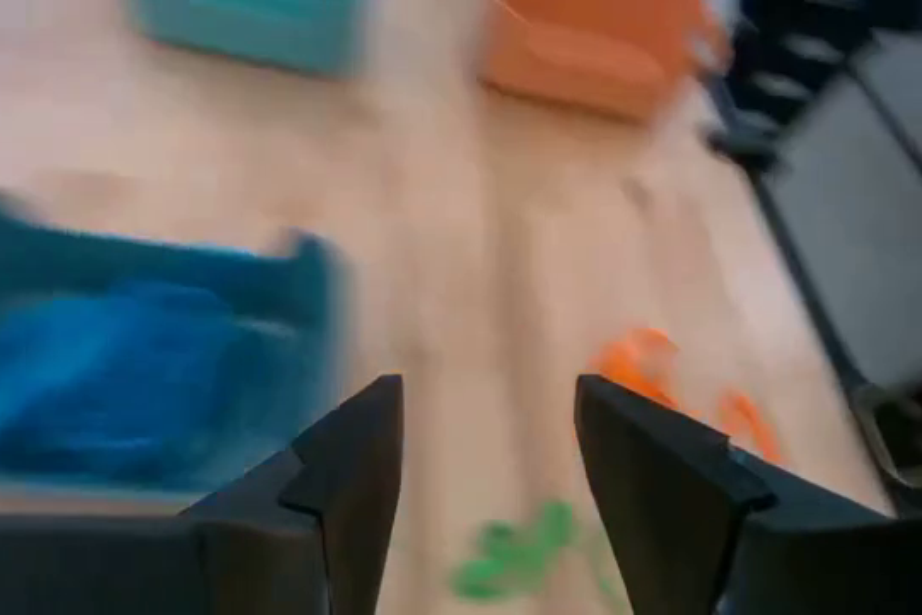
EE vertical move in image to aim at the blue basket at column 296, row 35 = up
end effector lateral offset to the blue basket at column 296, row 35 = left 9.5 centimetres
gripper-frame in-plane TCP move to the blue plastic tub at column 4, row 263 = left 18.2 centimetres, then up 0.0 centimetres
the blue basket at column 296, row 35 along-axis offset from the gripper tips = 25.9 centimetres
